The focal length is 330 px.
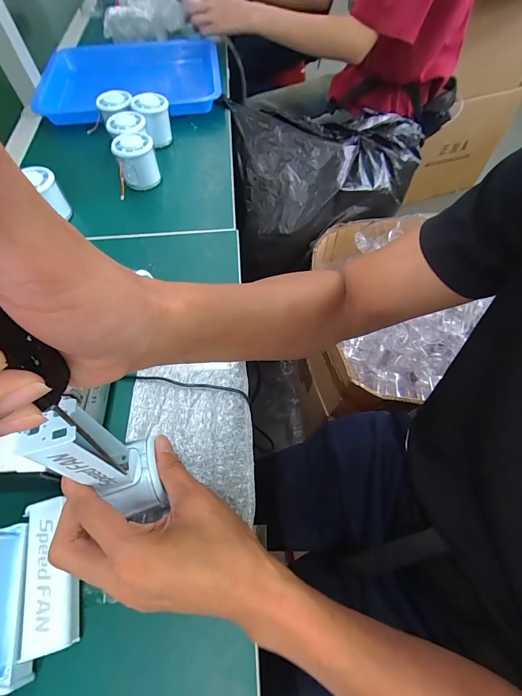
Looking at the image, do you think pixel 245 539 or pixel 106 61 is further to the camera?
pixel 106 61

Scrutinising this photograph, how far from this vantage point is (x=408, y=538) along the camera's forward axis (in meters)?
0.371

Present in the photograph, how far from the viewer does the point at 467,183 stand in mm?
1658

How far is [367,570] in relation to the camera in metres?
0.395

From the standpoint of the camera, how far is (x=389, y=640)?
0.244 metres

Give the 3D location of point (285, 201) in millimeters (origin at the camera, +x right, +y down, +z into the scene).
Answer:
(50, -300, 685)

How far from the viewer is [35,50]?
1.904 meters

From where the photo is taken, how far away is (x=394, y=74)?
0.779m

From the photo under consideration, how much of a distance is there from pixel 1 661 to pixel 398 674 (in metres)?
0.276

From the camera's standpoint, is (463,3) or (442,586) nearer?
(442,586)

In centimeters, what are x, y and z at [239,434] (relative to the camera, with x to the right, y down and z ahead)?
(-2.0, 8.3, 32.4)

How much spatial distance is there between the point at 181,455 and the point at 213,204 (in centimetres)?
37.1

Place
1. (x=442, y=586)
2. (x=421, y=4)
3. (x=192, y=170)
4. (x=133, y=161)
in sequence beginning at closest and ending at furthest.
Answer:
1. (x=442, y=586)
2. (x=133, y=161)
3. (x=192, y=170)
4. (x=421, y=4)

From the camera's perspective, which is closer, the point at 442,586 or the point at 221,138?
the point at 442,586

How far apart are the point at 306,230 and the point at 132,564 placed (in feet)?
2.224

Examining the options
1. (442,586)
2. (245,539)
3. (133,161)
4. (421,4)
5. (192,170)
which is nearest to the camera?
(245,539)

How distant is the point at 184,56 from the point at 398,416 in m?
0.836

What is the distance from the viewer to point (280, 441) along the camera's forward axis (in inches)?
42.00

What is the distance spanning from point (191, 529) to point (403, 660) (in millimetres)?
175

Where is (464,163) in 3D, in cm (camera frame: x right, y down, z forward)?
(93.3, -84.5, 153.1)

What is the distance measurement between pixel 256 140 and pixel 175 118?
150 millimetres

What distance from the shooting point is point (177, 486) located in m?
0.249

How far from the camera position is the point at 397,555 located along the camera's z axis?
14.85 inches
